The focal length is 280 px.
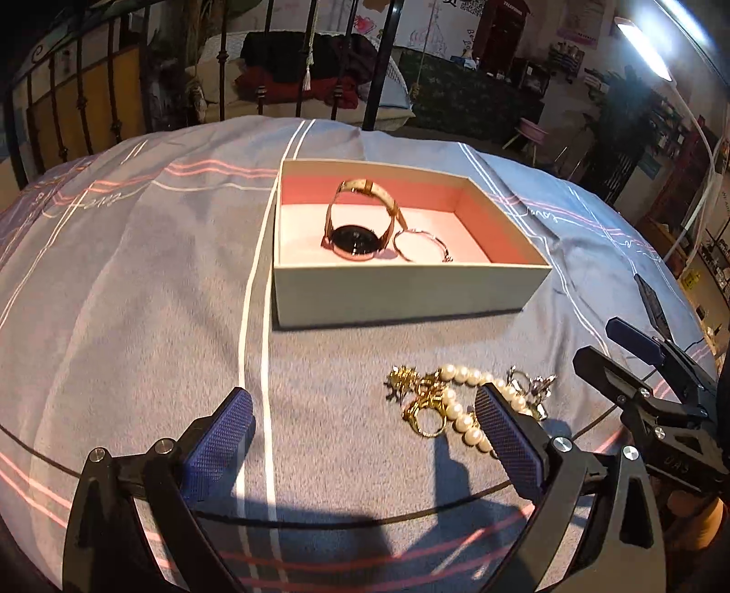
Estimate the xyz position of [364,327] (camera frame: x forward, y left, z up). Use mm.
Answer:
(175, 0, -13)

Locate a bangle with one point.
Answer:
[421,246]

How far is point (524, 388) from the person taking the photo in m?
0.162

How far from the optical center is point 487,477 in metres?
0.118

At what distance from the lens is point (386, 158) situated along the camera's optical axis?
0.354 meters

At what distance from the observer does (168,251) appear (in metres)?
0.177

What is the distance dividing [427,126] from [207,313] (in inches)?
101.53

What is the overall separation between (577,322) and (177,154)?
20.30 inches

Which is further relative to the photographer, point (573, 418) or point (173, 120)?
point (173, 120)

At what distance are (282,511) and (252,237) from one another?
0.625 ft

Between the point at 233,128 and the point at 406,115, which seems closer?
the point at 233,128

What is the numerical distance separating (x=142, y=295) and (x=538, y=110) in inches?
142.95

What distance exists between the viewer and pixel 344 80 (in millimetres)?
1048

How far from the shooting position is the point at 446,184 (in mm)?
271

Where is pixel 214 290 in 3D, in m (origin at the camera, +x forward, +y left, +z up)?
(0.164, 0.098, 0.011)

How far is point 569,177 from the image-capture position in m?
2.059

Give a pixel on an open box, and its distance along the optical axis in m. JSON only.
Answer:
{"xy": [402, 292], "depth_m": 0.162}

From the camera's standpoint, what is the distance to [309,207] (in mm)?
253

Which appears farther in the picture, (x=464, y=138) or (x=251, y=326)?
(x=464, y=138)

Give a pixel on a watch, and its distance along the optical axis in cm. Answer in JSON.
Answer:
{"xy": [356, 227], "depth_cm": 22.6}

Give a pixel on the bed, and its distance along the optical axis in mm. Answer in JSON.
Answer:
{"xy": [136, 297], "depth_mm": 149}
